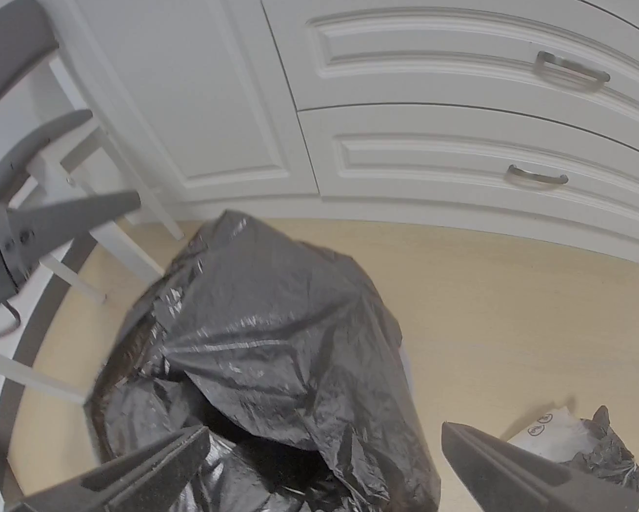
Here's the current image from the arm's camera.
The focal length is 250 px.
depth from camera for the surface at (493, 176)
Tell me briefly.
Answer:
Roughly 0.379 meters.
how far away is the surface at (207, 107) from the camera in this shot
Tell me briefly.
Answer:
Close to 0.419 meters.
Depth reading at the surface at (508, 326)? Tell me briefly.
Answer:
0.359 meters from the camera.
Give me the depth of the surface at (277, 138). Tell me briefly.
Answer:
The surface at (277, 138) sits about 0.449 meters away.
Quick check: how far is the surface at (359, 148) from the surface at (281, 158)? Tell me briefly.
Answer:
Straight line: 0.152 meters.
Could you check which is nearer to the camera, the surface at (281, 158) or the surface at (509, 144)? Tell me briefly.
Answer:
That would be the surface at (509, 144).
Tell me the distance from the viewpoint to the surface at (359, 148). Tell me briefly.
Answer:
0.426 meters, roughly.
